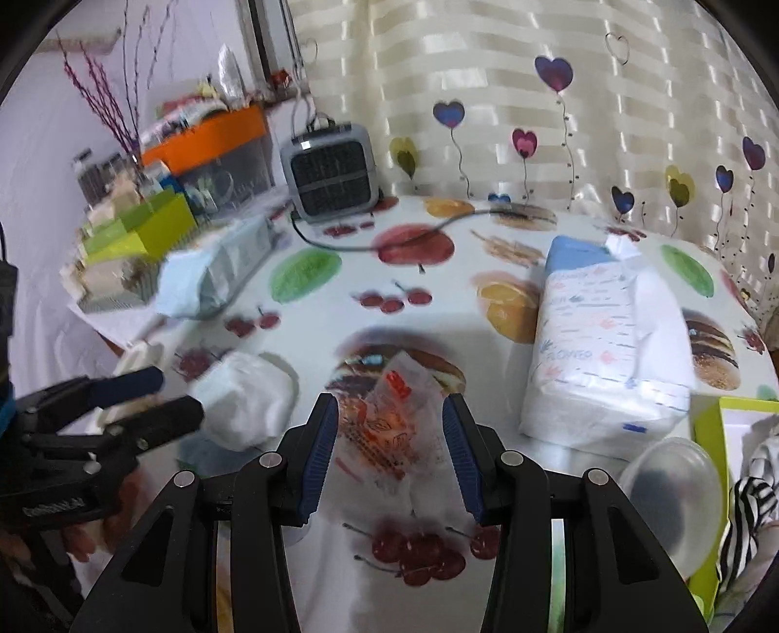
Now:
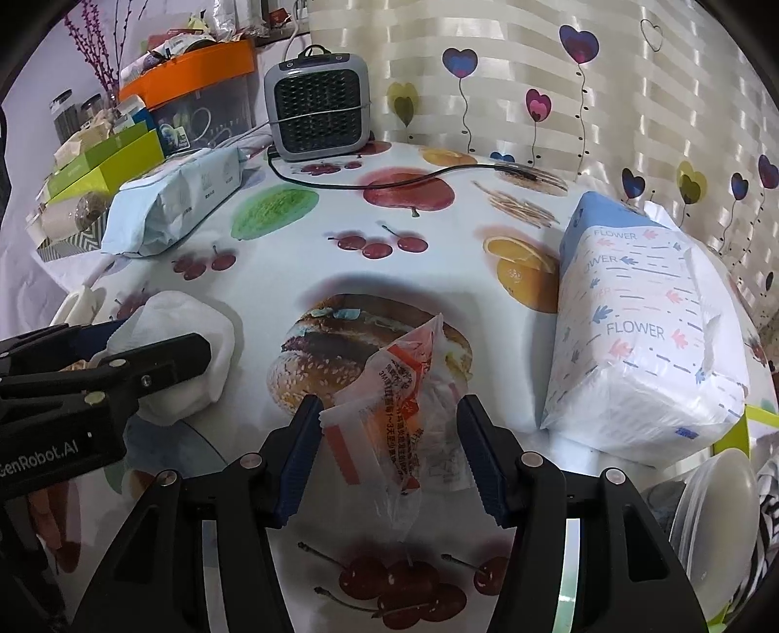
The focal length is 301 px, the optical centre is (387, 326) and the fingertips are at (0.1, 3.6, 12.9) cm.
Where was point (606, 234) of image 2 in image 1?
[561, 278]
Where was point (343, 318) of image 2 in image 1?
[369, 363]
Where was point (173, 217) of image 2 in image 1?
[220, 285]
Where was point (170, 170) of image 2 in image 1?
[211, 243]
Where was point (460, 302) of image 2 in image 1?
[458, 342]
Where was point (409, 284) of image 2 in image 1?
[419, 331]
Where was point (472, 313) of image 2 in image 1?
[468, 350]
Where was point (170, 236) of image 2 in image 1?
[219, 301]
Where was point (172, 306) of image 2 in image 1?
[244, 365]
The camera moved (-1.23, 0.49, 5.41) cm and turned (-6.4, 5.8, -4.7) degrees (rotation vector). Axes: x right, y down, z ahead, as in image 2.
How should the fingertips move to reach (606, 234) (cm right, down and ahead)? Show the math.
Match in image 1: (561, 278)
Lens distortion: too large to triangulate
Estimated depth ≈ 11.1 cm
Right of the camera ≈ 10.5 cm
Down from the camera ≈ -4.4 cm
From the fingertips = (right, down, depth) − fingertips = (10.5, -4.4, 11.1) − (0.1, 3.6, 12.9) = (10.4, -8.0, -1.8) cm
Is that point where the fingertips would close? no
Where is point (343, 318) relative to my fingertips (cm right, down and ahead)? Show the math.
Match in image 1: (369, 363)
Lens distortion: small
Without the rotation = (369, 363) rotated by (6.4, -5.8, 4.7) degrees = (337, 327)
Parallax in y = 327 − 318 = 9 px, too small to triangulate
Estimated depth ≈ 15.9 cm
Right of the camera = (x − centre x) × depth ÷ focal length = (343 − 387) × 15.9 ÷ 301 = -2.3 cm
Down from the camera = (y − centre y) × depth ÷ focal length = (318 − 326) × 15.9 ÷ 301 = -0.4 cm
From the fingertips = (right, down, depth) − fingertips = (-2.3, -0.4, 15.9) − (0.1, 3.6, 12.9) = (-2.4, -4.0, 3.0) cm
Is that point where the fingertips would close? no
